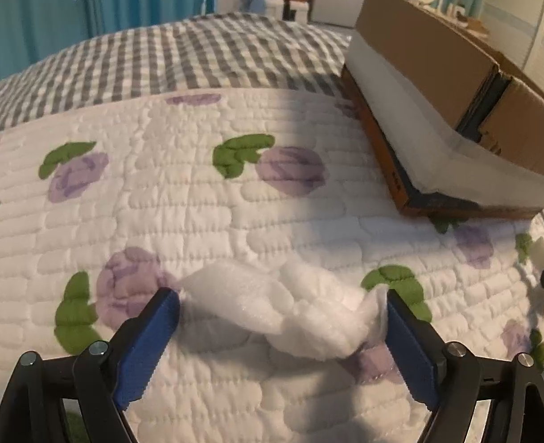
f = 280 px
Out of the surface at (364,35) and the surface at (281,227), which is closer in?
the surface at (281,227)
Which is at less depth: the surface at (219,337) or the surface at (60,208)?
the surface at (219,337)
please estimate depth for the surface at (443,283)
5.5 inches
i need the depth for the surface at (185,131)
6.9 inches
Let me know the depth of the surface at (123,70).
8.9 inches
